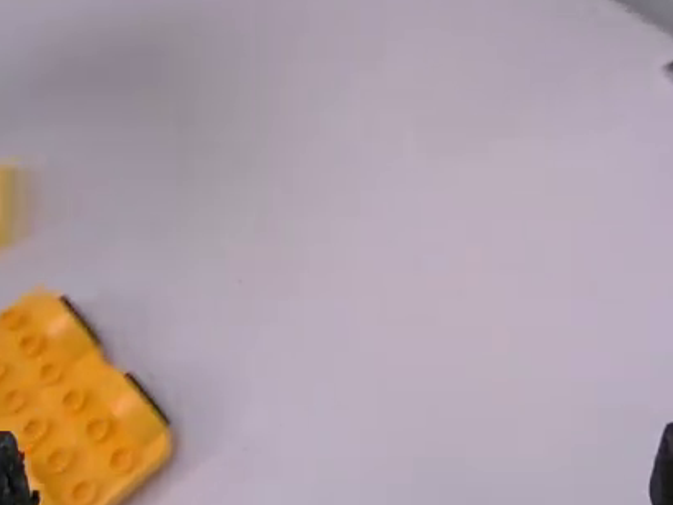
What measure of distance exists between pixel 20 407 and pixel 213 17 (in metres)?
0.266

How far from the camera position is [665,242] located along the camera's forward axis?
0.320 meters

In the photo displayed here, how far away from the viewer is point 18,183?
0.330 meters

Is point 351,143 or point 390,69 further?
point 390,69

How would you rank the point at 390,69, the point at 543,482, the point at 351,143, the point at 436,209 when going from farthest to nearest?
the point at 390,69 > the point at 351,143 > the point at 436,209 > the point at 543,482

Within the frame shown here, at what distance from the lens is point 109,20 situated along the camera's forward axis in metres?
0.402

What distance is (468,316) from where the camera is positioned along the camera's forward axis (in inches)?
11.61

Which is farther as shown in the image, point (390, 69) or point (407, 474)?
point (390, 69)

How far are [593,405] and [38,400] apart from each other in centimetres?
22.4

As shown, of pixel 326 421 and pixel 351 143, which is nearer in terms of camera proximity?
pixel 326 421

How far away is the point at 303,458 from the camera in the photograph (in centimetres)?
26.0

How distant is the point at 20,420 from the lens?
24.3 cm

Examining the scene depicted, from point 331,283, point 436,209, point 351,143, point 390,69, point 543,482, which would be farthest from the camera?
point 390,69

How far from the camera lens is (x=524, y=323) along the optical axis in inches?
11.58

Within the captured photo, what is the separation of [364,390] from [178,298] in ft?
0.310

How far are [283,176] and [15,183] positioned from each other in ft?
0.448

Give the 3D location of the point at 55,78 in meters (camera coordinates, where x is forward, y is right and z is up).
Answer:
(0.373, -0.165, 0.102)

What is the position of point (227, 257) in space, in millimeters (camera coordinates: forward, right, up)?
(309, -52, -2)

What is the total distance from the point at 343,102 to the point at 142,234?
0.135 meters

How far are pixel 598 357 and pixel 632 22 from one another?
0.247m

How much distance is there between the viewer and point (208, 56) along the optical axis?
0.386 m

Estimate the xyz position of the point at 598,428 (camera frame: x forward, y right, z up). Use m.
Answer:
(0.269, 0.108, -0.073)

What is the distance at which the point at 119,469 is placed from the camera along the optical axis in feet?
0.768
